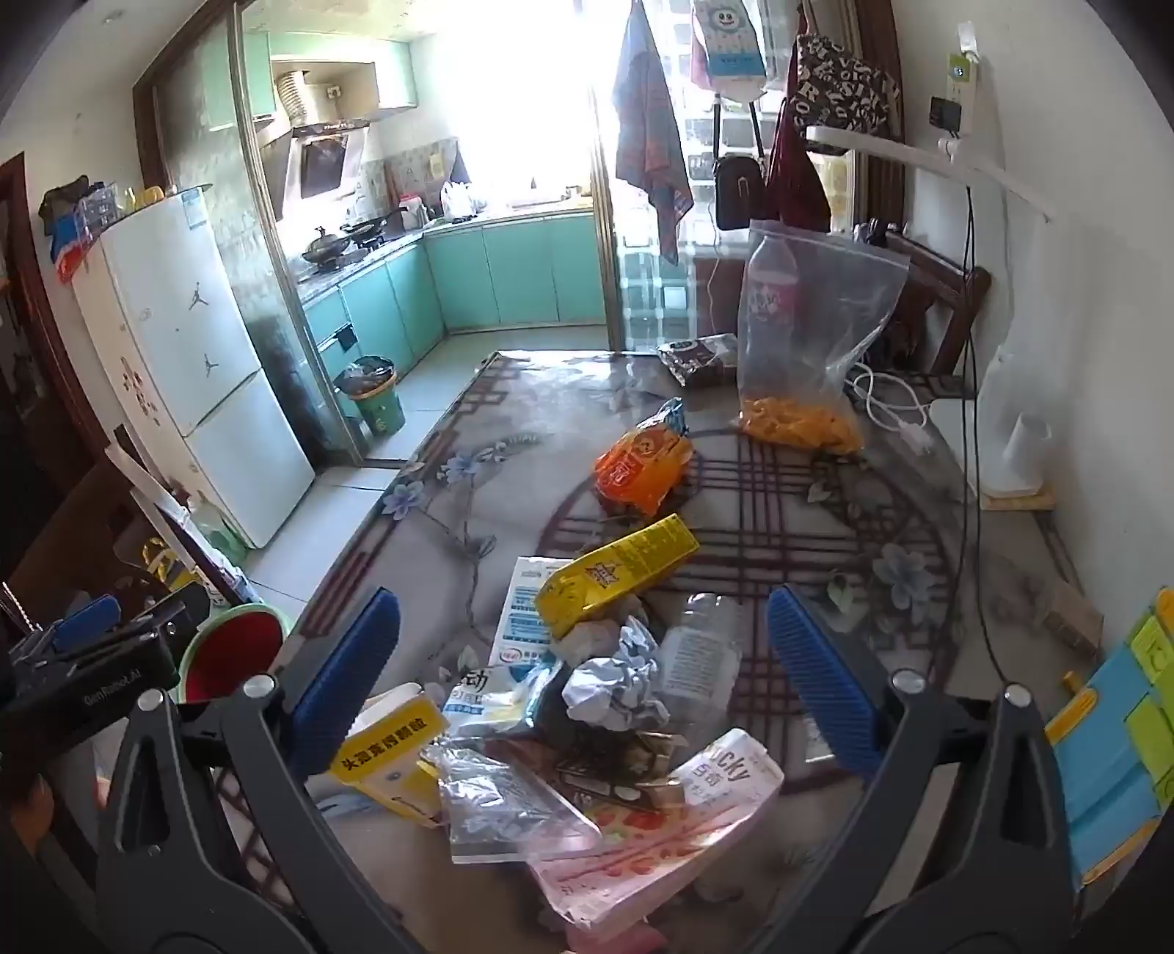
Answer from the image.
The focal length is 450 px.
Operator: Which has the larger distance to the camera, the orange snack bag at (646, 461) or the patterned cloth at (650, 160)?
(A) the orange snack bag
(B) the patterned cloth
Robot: (B)
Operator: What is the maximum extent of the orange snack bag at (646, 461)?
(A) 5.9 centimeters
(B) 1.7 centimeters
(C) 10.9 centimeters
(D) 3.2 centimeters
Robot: (C)
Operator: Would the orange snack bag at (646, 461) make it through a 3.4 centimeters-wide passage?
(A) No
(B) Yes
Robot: (A)
